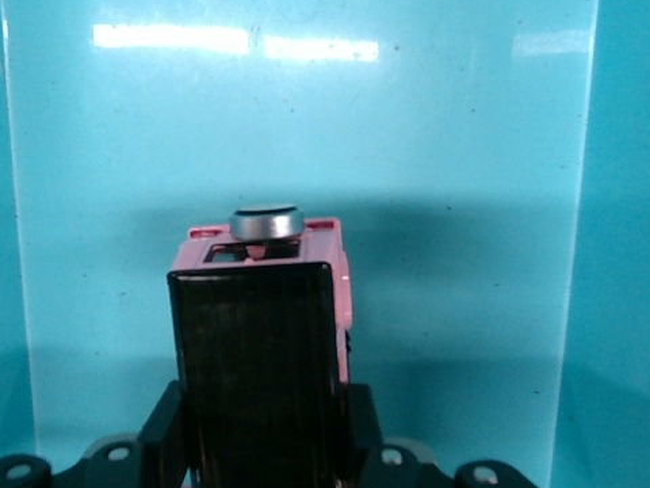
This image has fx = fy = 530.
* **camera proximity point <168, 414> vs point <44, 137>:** Point <168, 414>.
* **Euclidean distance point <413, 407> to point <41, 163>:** 0.177 meters.
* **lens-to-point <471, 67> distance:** 0.193 meters.
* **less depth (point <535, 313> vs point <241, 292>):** Point <241, 292>.
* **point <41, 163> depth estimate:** 0.193 meters.
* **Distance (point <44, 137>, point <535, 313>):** 0.204 meters.
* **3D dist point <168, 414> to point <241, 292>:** 0.038 meters.
